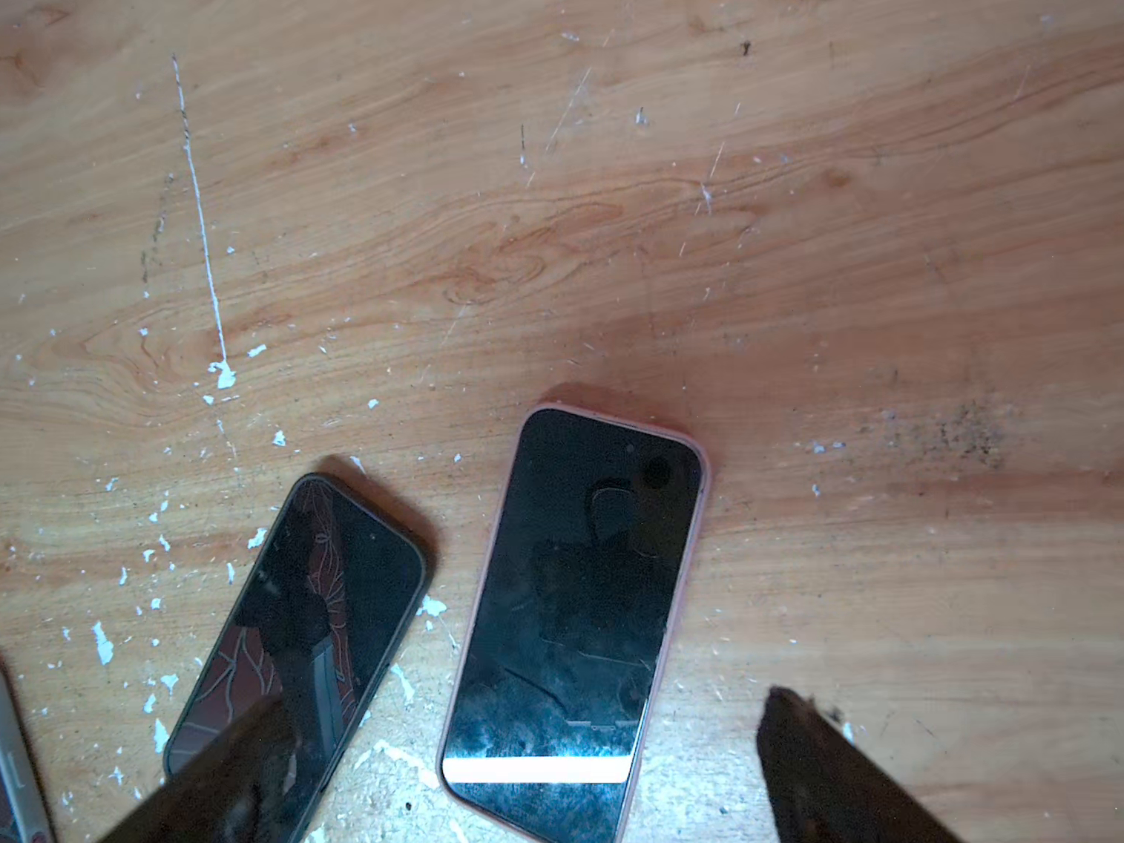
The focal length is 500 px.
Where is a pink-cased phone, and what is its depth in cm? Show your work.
Pixel: (576, 631)
Edge pixels: (521, 833), (622, 420)
Size in pixels = sqrt((622 - 521)**2 + (833 - 420)**2) = 425 px
Physical size ~ 15.1 cm
Distance = focal length * physical size / size in pixels = 500 * 15.1 / 425 = 17.8 cm
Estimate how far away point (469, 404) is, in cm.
21.6
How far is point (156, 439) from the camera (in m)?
0.253
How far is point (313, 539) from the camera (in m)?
0.216
